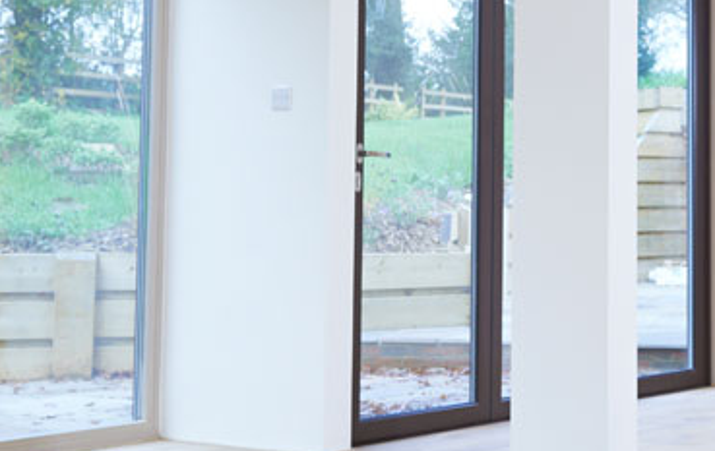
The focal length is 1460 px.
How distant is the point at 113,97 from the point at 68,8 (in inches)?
14.1

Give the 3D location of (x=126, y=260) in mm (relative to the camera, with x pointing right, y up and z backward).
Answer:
(-813, -121, -5350)

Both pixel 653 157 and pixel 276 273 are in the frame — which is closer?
pixel 276 273

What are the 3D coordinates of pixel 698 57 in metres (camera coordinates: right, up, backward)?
(1.63, 0.81, -6.88)

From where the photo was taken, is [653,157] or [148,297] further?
[653,157]

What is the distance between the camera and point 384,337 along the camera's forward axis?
211 inches

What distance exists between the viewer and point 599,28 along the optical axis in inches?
168

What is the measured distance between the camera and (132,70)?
536 cm

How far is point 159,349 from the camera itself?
5408 millimetres

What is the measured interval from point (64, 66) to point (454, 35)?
56.2 inches

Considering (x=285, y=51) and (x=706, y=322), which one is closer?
(x=285, y=51)

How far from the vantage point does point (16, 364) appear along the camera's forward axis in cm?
501

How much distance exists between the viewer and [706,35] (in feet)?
22.7

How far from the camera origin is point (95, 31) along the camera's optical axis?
523 cm

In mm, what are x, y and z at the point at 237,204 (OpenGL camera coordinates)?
(-416, 76, -5203)

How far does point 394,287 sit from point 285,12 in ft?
3.53

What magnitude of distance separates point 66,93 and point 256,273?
2.94ft

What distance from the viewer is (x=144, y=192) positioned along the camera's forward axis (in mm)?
5390

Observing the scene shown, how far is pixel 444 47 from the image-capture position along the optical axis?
5.50m

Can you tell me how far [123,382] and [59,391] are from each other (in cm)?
27

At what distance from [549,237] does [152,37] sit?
1.81 meters
